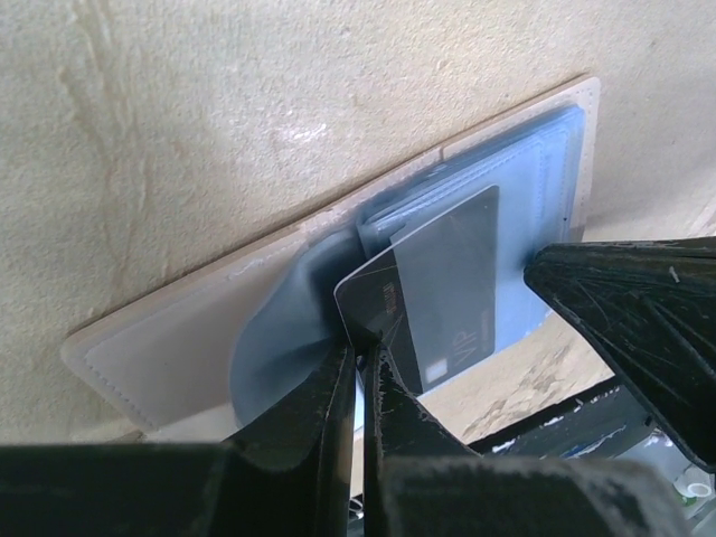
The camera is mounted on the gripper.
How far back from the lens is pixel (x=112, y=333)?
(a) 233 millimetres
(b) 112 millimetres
b
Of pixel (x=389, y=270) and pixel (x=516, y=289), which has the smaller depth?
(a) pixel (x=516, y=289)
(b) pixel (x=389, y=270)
b
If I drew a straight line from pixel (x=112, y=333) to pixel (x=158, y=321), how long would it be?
10 millimetres
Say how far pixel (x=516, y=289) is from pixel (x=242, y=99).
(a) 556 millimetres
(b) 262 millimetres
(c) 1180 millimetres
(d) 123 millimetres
d
